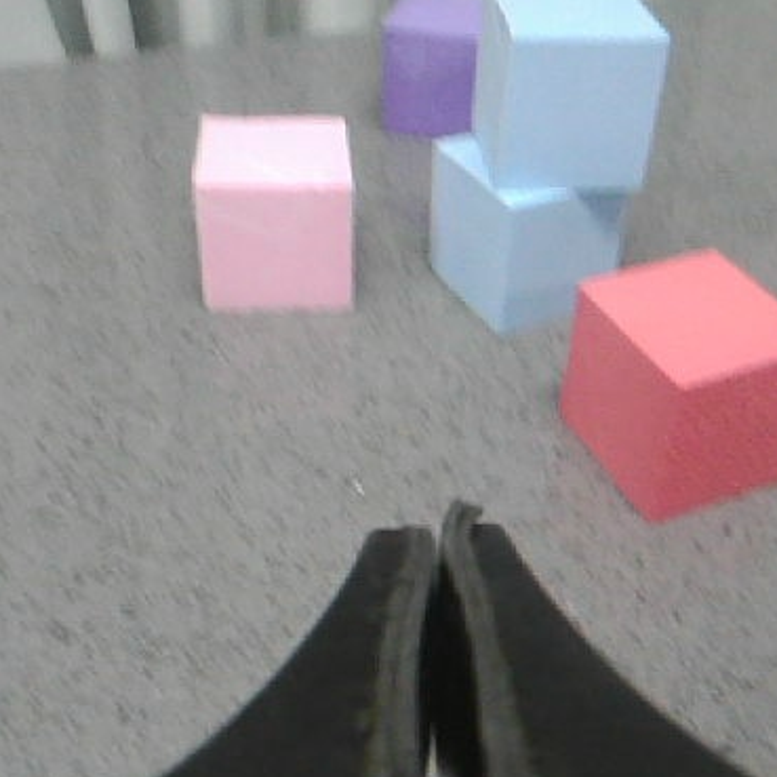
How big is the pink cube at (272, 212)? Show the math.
Physical span ≈ 8.4 cm
Opposite edges: (272, 116), (272, 308)
Span in the image = 308 - 116 = 192 px
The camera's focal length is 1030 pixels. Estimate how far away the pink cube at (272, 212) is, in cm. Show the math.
Distance = focal length · physical span / span in the image = 1030 · 8.4 / 192 = 45.1 cm
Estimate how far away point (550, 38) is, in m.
0.371
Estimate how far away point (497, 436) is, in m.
0.383
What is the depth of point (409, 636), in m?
0.093
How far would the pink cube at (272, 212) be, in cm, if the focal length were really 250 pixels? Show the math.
Distance = focal length · physical span / span in the image = 250 · 8.4 / 192 = 10.9 cm
